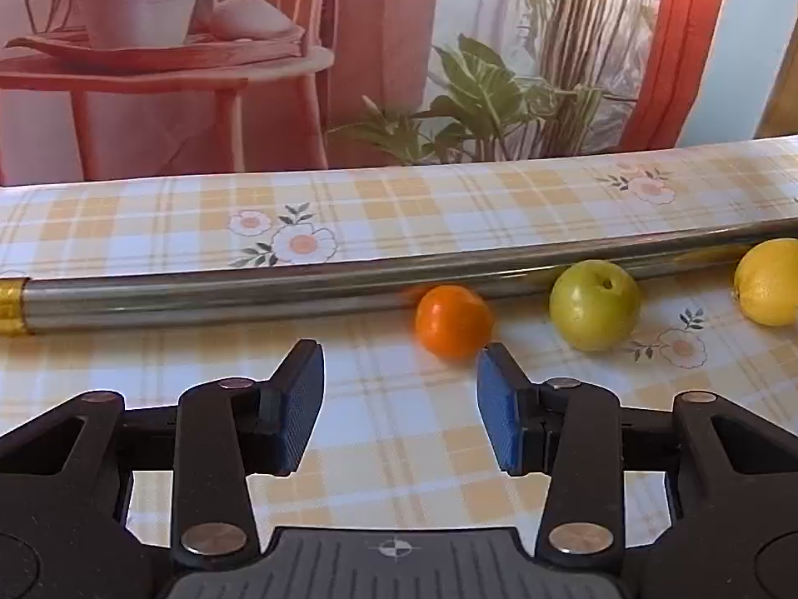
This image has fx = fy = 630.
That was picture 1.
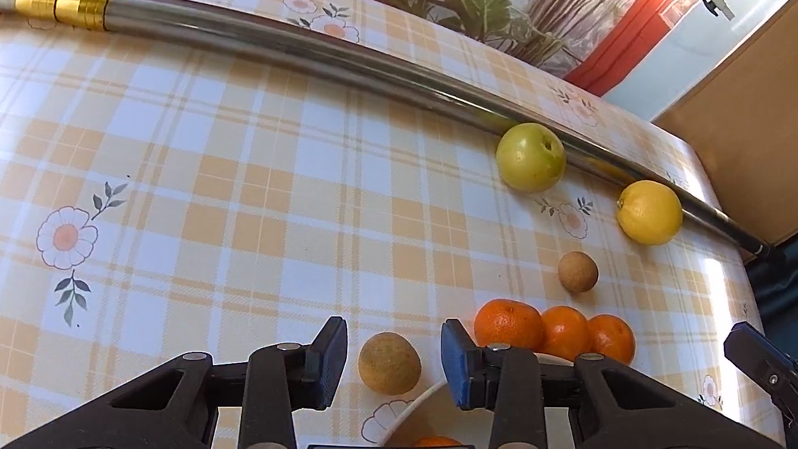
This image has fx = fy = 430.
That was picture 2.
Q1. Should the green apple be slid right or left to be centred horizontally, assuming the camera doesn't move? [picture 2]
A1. left

